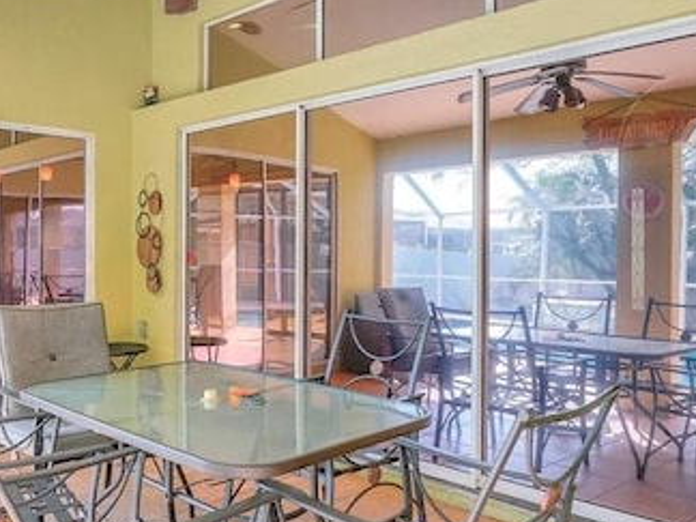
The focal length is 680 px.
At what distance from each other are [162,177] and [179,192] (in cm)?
22

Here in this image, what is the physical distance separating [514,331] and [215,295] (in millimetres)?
2549

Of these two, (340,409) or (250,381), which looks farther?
(250,381)

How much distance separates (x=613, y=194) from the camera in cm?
429

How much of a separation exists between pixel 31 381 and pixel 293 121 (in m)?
2.25

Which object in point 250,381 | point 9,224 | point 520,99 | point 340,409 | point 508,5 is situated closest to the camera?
point 340,409

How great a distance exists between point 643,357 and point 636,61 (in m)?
1.44

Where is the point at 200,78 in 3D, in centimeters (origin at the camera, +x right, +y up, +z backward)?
(-109, 133, -504)

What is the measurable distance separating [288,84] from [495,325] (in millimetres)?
1907

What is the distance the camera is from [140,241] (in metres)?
5.27

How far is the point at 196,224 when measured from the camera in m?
5.23

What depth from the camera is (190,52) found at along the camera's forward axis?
5.13m

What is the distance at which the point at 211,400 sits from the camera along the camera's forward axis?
2318mm

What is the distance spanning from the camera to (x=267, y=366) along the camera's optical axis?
5.51m

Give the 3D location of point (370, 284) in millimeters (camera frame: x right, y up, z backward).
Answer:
(161, -190, -5206)

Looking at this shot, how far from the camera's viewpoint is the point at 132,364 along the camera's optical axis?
5.03 meters

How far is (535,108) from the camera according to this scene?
4249mm

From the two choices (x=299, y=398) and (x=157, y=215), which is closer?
(x=299, y=398)

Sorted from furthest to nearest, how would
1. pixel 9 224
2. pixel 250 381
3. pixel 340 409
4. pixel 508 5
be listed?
1. pixel 9 224
2. pixel 508 5
3. pixel 250 381
4. pixel 340 409

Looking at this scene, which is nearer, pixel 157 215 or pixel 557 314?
pixel 557 314

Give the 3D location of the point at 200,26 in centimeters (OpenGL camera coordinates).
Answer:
(-109, 171, -505)

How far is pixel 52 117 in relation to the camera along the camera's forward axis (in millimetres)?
4877

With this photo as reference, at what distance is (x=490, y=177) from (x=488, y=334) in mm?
785
